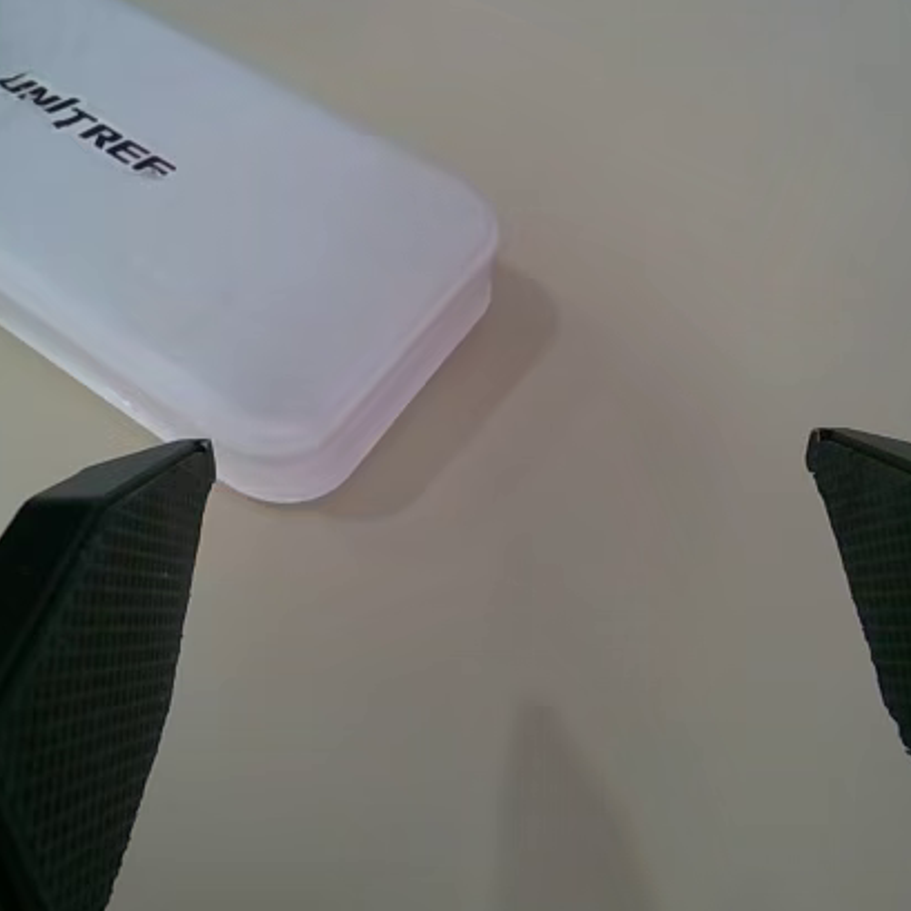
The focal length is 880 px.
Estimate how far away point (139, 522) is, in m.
0.080
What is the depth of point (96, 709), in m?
0.069
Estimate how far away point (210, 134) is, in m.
0.188
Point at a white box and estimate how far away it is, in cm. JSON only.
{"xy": [250, 272], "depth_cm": 16.8}
